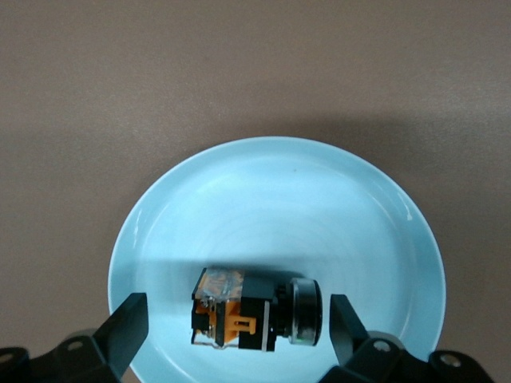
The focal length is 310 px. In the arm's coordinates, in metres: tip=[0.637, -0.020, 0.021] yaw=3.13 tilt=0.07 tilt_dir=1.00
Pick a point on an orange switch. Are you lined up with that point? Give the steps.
Orange switch: pixel (256, 309)
Spot straight below the gripper: (238, 311)
Gap right in the image ≈ 0.010 m
Gap up in the image ≈ 0.006 m
Image right, in the arm's axes = (cos(yaw), sin(yaw)) = (cos(3.13), sin(3.13)) = (-1.000, 0.012)
Image up, in the arm's axes = (-sin(yaw), cos(yaw)) = (-0.012, -1.000)
Move = gap right × image right + gap up × image up = 0.010 × (-1.000, 0.012) + 0.006 × (-0.012, -1.000) = (-0.010, -0.006) m
Goal = tip + move = (0.637, -0.020) + (-0.010, -0.006) = (0.627, -0.026) m
Distance to move = √((-0.010)² + (-0.006)²) = 0.012 m
Lined up (within 0.02 m)? 0.012 < 0.02, so yes
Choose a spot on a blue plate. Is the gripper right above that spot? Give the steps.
Blue plate: pixel (279, 183)
Spot straight below the gripper: (238, 311)
Gap right in the image ≈ 0.022 m
Gap up in the image ≈ 0.066 m
Image right, in the arm's axes = (cos(yaw), sin(yaw)) = (cos(3.13), sin(3.13)) = (-1.000, 0.012)
Image up, in the arm's axes = (-sin(yaw), cos(yaw)) = (-0.012, -1.000)
Move = gap right × image right + gap up × image up = 0.022 × (-1.000, 0.012) + 0.066 × (-0.012, -1.000) = (-0.023, -0.066) m
Goal = tip + move = (0.637, -0.020) + (-0.023, -0.066) = (0.614, -0.086) m
Distance to move = √((-0.023)² + (-0.066)²) = 0.070 m
Lined up (within 0.02 m)? 0.070 ≥ 0.02, so no
